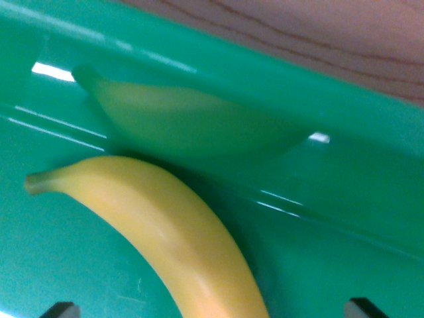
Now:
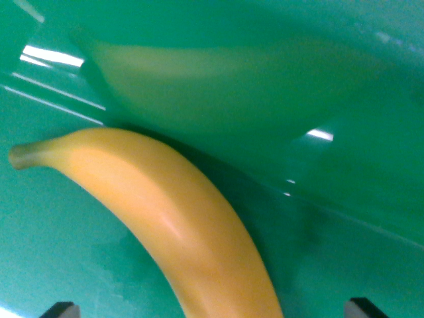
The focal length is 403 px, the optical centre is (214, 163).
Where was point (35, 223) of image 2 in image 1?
[47, 241]
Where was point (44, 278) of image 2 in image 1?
[56, 289]
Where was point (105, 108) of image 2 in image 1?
[105, 137]
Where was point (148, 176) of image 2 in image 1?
[147, 199]
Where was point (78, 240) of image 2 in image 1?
[86, 254]
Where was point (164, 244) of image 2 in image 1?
[163, 257]
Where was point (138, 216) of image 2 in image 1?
[140, 234]
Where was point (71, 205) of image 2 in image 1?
[79, 223]
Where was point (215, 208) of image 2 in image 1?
[206, 224]
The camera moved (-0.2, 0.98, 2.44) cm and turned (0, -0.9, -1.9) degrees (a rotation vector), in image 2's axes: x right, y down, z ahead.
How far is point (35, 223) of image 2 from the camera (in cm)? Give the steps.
Match in image 1: (47, 241)
Lens distortion: small
With the camera's turn undone = (47, 241) rotated by (0, 0.9, 1.9) degrees = (52, 235)
Parallax in x = 52 − 35 = 17 px
Pixels from centre = 52 − 214 = -162 px
Depth = (focal length × move right − pixels from centre × move ahead) ÷ parallax = (403 × (-0.2) − (-162) × 2.44) ÷ 17 = (-80.6 − (-395.28)) ÷ 17 = 314.68 ÷ 17 = 18.5 cm
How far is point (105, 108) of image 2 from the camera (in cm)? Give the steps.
Match in image 1: (105, 137)
Lens distortion: small
With the camera's turn undone = (105, 137) rotated by (0, 0.9, 1.9) degrees = (113, 134)
Parallax in y = 134 − 108 = 26 px
Pixels from centre = 134 − 163 = -29 px
Depth = (focal length × move down − pixels from centre × move ahead) ÷ parallax = (403 × 0.98 − (-29) × 2.44) ÷ 26 = (394.94 − (-70.76)) ÷ 26 = 465.7 ÷ 26 = 17.9 cm
